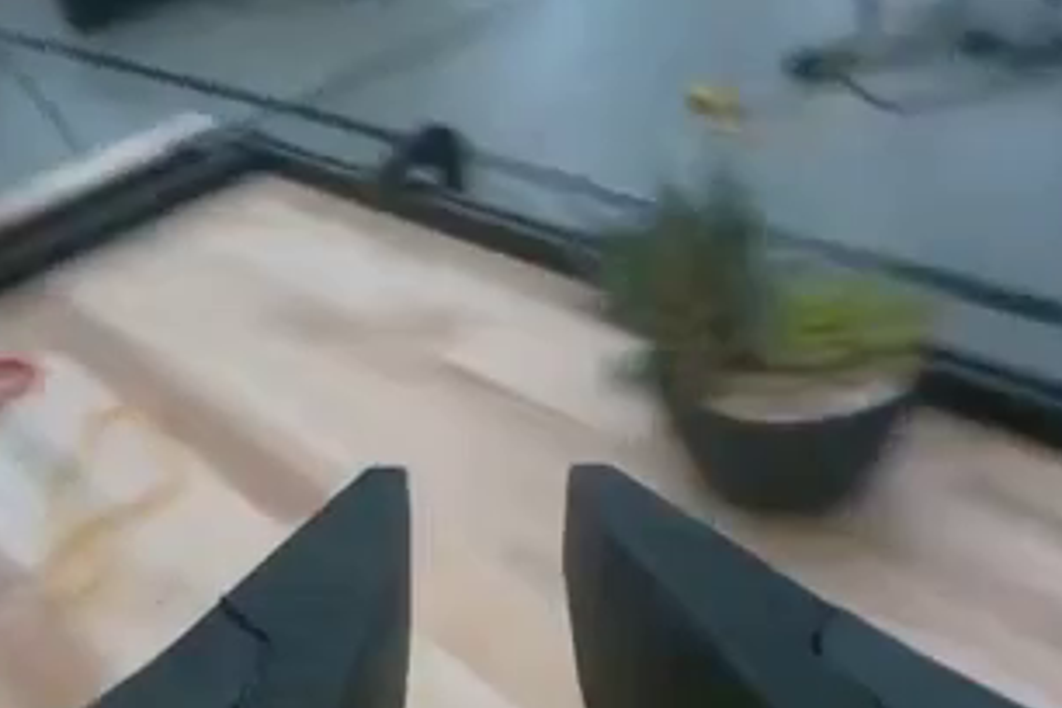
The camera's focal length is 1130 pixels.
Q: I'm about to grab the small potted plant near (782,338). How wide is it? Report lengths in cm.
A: Approximately 8.3 centimetres.
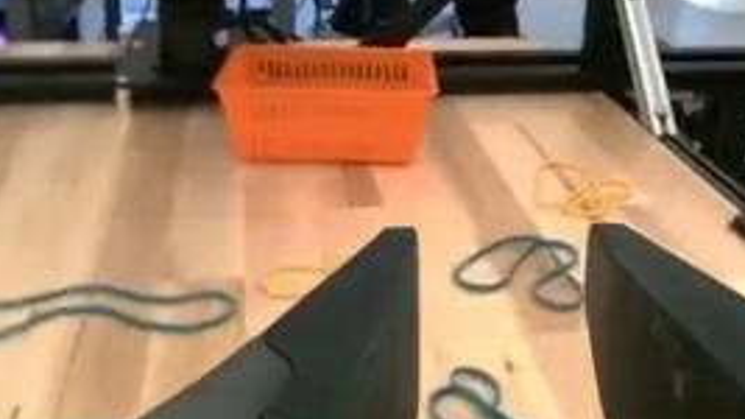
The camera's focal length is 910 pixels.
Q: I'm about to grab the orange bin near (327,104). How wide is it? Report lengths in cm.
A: Approximately 14.1 centimetres.
